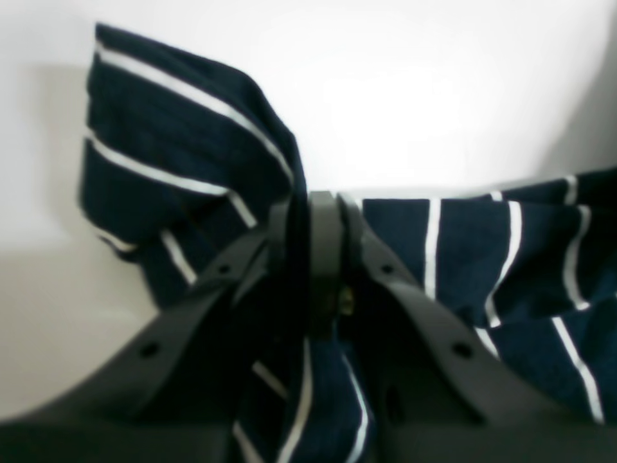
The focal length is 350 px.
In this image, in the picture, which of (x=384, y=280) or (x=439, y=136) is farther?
(x=439, y=136)

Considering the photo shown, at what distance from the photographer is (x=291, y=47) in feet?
0.44

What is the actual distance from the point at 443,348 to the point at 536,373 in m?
0.09

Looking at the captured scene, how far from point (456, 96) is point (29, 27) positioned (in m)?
0.17

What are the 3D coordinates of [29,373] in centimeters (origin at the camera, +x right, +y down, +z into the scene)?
(-11.7, 6.0, 14.5)

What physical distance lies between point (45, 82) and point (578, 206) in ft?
0.69

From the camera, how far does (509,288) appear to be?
0.404 feet

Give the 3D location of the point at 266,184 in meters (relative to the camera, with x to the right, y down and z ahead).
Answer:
(-0.015, -0.016, 0.121)

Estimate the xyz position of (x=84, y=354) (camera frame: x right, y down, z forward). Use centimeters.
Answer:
(-9.2, 5.1, 14.3)

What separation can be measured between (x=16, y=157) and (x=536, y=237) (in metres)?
0.20

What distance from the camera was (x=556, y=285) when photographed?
0.394 ft

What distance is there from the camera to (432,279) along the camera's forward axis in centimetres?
12.0

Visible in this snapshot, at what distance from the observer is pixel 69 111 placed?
14.0 cm

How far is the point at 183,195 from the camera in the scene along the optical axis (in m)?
0.12

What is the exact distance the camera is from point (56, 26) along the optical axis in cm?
13.8

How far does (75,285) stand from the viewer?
14.2 centimetres

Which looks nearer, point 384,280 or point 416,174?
point 384,280

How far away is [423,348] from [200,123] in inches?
3.86

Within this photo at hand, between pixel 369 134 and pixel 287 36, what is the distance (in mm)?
48

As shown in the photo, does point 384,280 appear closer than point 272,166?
Yes

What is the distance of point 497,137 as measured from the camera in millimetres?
131
